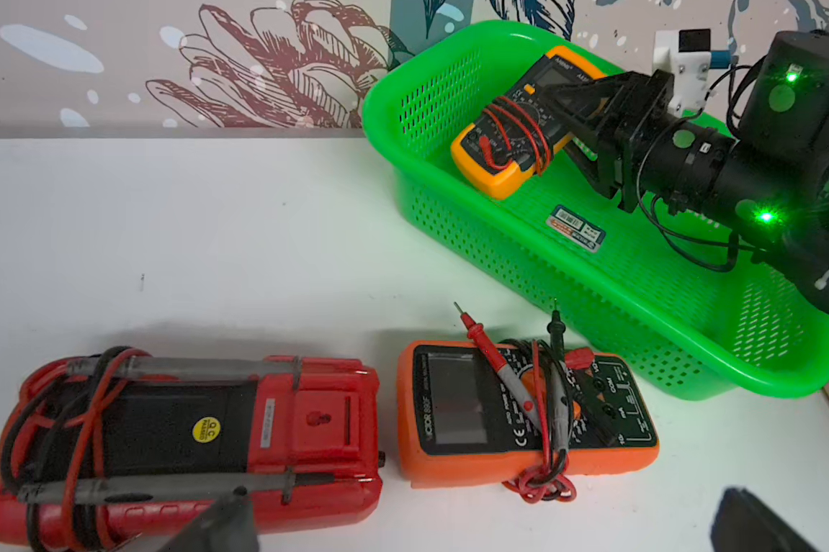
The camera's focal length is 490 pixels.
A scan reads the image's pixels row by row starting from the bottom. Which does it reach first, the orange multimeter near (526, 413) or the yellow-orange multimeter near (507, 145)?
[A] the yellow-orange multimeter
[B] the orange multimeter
[B]
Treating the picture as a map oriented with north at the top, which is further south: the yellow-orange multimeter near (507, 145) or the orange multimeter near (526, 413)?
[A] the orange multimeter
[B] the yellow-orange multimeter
[A]
